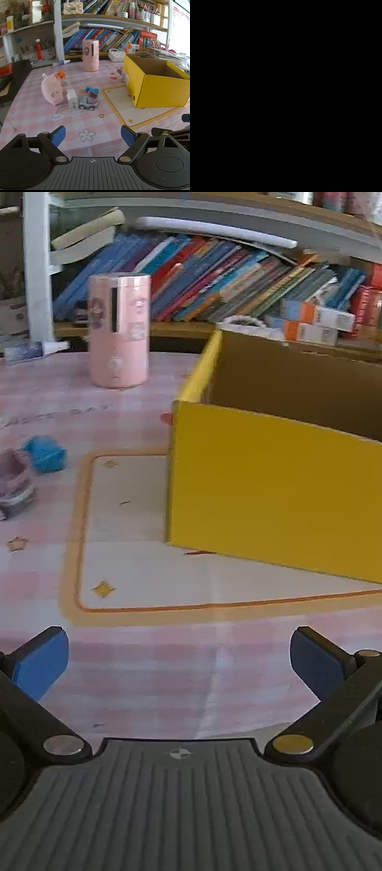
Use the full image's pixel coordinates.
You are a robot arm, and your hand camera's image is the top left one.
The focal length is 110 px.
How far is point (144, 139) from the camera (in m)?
0.083
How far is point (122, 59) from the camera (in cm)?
68.3
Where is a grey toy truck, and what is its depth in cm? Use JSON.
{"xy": [88, 100], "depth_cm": 31.1}
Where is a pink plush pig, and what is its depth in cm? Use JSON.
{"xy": [53, 90], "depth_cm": 31.8}
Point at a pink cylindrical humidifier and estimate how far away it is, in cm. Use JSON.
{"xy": [90, 55], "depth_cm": 49.5}
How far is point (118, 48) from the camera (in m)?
0.771
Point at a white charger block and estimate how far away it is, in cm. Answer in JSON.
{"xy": [72, 98], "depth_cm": 30.3}
